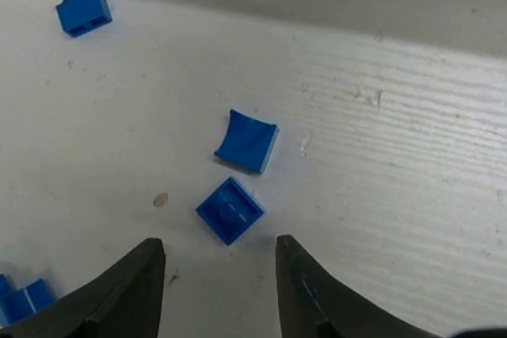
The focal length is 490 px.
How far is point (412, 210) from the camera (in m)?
0.151
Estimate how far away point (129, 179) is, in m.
0.167
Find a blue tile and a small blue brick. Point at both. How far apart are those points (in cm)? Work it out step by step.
Blue tile: at (246, 147), depth ~ 15.3 cm
Small blue brick: at (85, 12), depth ~ 16.3 cm
Offset in the image plane ~ 7.2 cm
Depth offset = 16.3 - 15.3 = 1.0 cm
Total distance = sqrt(offset in the image plane**2 + depth offset**2) = sqrt(7.2**2 + 1.0**2) = 7.3 cm
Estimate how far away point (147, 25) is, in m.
0.166
